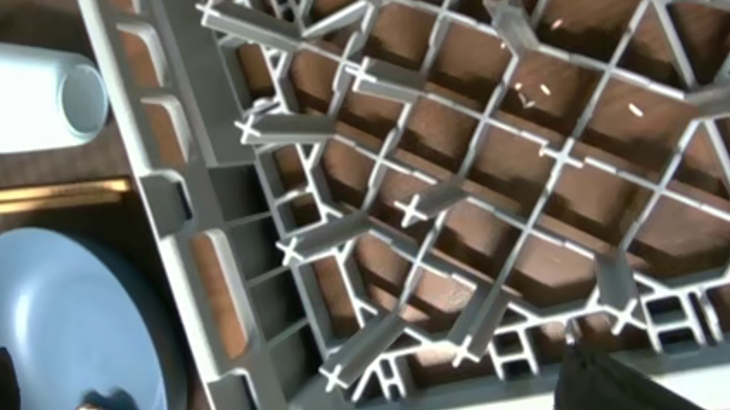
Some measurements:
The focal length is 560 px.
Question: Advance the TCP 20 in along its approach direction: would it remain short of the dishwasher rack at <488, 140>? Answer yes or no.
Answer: no

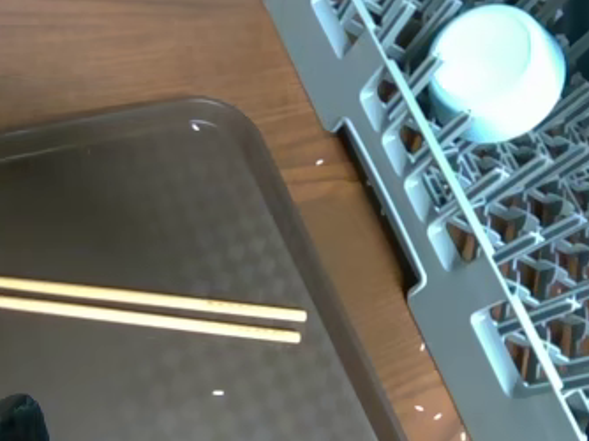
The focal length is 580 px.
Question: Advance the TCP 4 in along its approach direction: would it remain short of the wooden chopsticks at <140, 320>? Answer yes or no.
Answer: yes

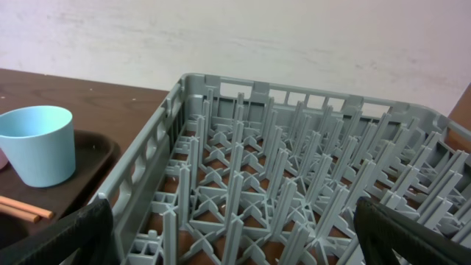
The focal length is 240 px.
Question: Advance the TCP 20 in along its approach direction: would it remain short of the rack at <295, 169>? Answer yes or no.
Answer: no

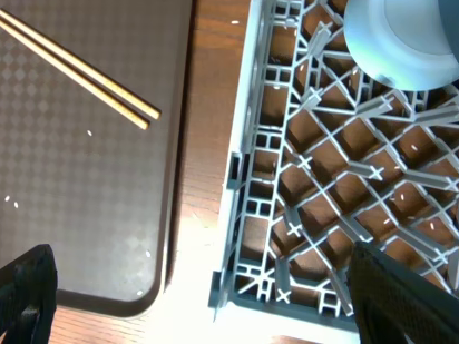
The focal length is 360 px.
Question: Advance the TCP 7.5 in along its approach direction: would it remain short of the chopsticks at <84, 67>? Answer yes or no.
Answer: yes

